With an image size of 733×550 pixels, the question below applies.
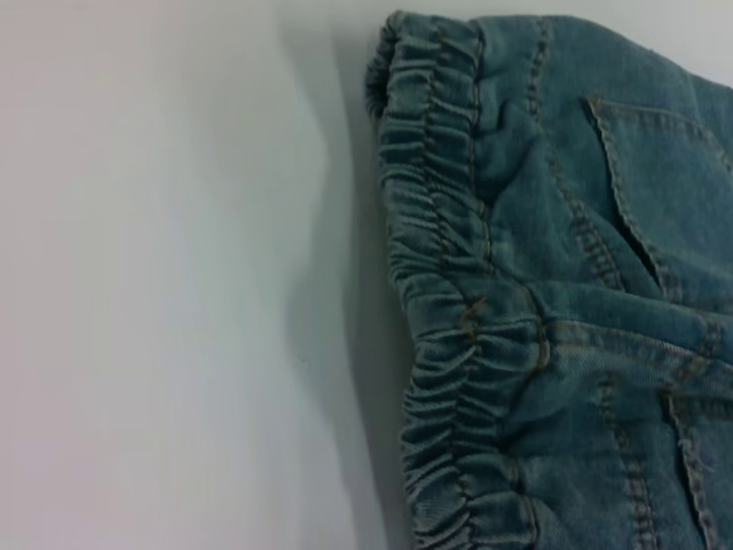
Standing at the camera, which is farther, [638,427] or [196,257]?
[638,427]

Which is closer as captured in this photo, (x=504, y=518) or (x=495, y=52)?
(x=504, y=518)

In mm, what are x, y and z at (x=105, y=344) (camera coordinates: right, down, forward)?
(-66, 17, 184)

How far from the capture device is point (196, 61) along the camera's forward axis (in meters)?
0.231

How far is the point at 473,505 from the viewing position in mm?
209

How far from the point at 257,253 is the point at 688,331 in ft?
0.514

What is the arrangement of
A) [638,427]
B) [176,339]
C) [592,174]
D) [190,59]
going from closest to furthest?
1. [176,339]
2. [190,59]
3. [638,427]
4. [592,174]

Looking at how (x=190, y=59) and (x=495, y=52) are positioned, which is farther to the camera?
(x=495, y=52)

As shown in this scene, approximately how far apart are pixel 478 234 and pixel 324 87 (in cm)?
7.8

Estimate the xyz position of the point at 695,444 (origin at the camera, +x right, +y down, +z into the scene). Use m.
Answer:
(0.138, 0.068, 0.288)

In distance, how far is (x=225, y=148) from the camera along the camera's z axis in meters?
0.225

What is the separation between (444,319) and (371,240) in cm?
4.6

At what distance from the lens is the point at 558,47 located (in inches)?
12.63

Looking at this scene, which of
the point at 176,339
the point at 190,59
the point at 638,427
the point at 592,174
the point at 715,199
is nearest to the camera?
the point at 176,339

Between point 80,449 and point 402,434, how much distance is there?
0.289ft

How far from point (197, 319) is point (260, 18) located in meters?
0.118

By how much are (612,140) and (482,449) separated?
182mm

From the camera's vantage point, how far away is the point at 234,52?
24.0 cm

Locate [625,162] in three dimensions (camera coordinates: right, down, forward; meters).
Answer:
(0.127, -0.056, 0.334)

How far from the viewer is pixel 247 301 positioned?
210 mm

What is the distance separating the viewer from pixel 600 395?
269 mm

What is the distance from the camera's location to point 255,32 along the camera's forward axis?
0.249 metres

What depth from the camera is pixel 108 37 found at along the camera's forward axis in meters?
0.216
